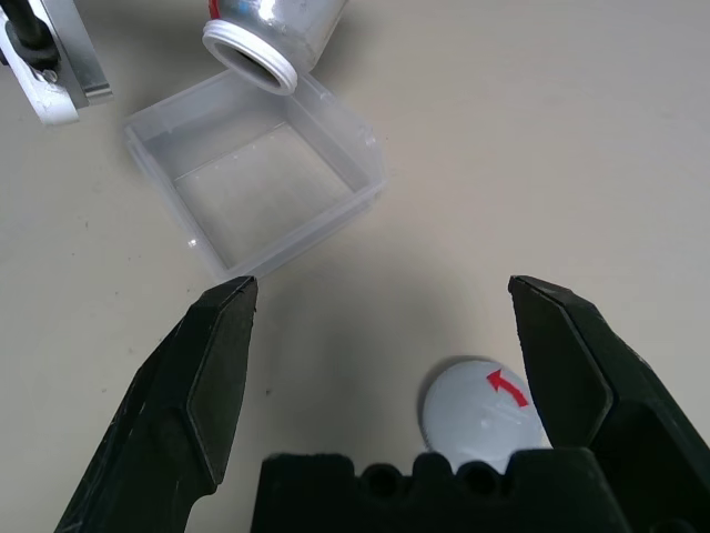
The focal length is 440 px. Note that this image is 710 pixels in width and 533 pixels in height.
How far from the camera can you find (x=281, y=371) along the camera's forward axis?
0.633ft

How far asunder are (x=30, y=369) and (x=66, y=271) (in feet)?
0.173

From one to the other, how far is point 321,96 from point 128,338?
0.170 m

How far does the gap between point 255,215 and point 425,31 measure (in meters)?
0.188

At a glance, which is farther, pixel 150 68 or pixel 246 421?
pixel 150 68

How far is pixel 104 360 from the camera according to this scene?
0.201 meters

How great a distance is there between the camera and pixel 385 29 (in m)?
0.314

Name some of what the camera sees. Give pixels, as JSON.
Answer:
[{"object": "clear box", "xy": [260, 179]}]

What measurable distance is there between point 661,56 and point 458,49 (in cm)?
12.6

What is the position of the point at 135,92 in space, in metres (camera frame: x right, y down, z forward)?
(-0.147, -0.121, 0.301)

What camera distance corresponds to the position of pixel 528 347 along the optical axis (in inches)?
4.34

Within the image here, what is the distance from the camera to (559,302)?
0.098 m

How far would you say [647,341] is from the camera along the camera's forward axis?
186 millimetres

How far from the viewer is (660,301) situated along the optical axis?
7.65 inches

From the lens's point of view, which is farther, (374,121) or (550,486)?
(374,121)

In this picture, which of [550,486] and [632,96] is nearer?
[550,486]

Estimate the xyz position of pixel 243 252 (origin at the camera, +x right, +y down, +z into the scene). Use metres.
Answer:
(-0.054, -0.007, 0.225)

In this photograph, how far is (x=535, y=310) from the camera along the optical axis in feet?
0.352
